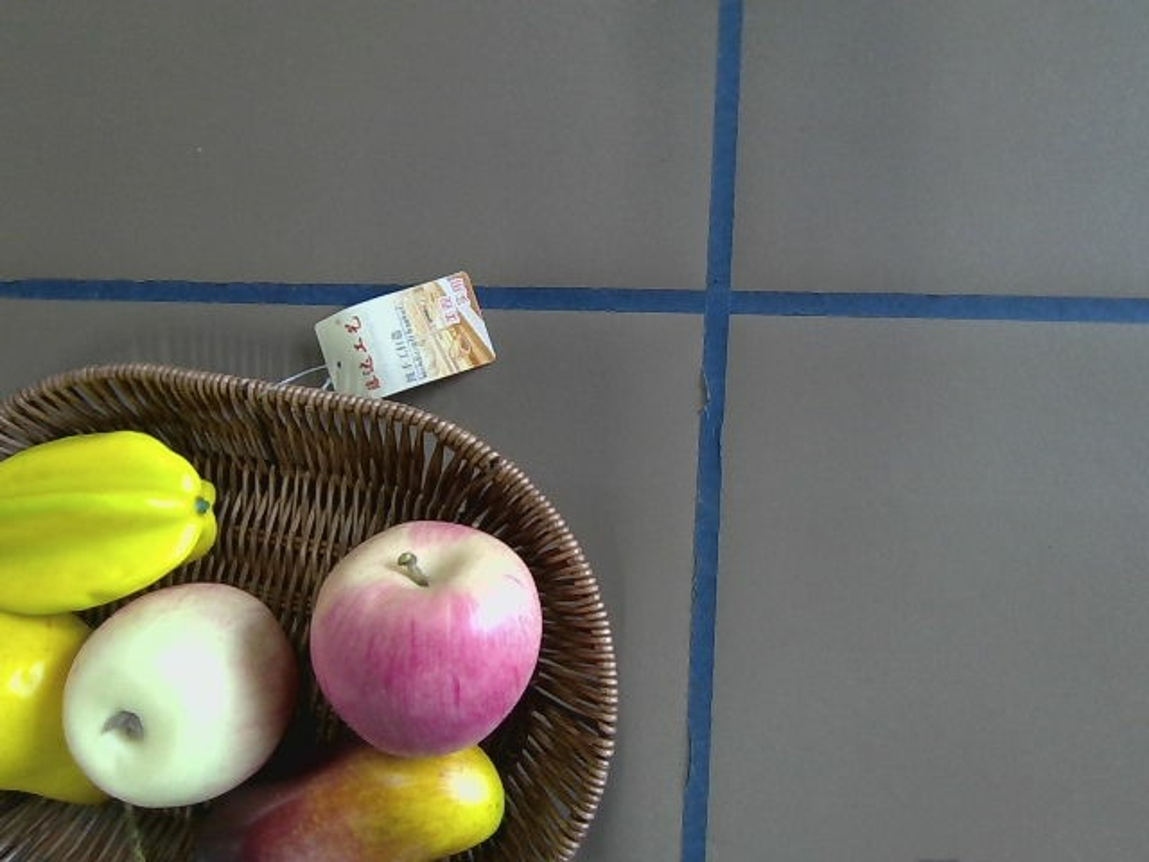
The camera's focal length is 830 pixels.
Should a centred tool travel away from or towards the left side of the frame to grab the pink-and-yellow apple at (x=182, y=686)?
Towards.

As a shutter curtain closes across the frame starting from the left, which is hidden last, the small paper tag at (x=404, y=340) or the pink-and-yellow apple at (x=182, y=686)?
The small paper tag.

